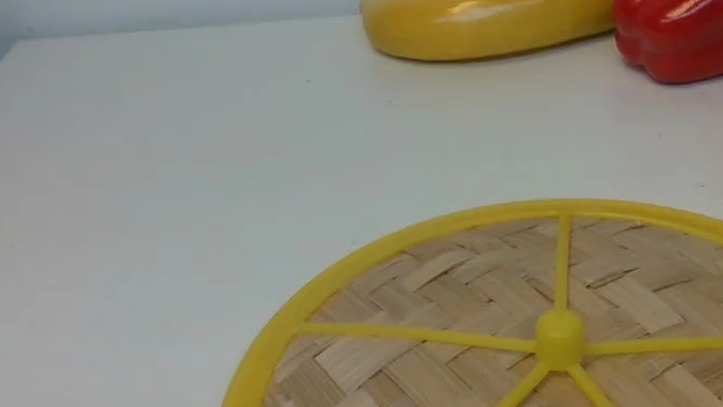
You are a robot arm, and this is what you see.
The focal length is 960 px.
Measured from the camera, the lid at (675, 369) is 29 centimetres away.
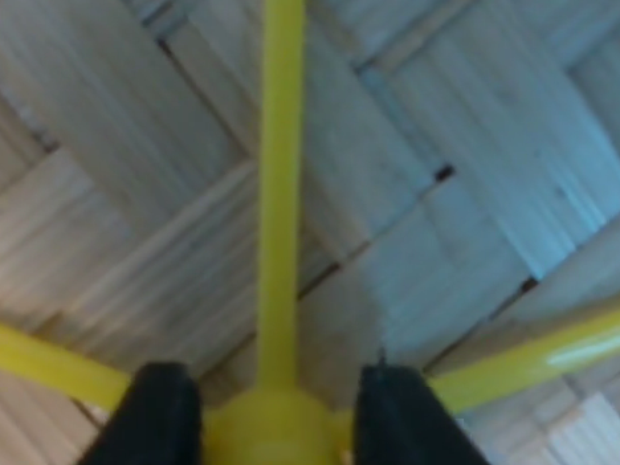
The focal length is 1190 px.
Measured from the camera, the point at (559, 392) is 13 centimetres away.
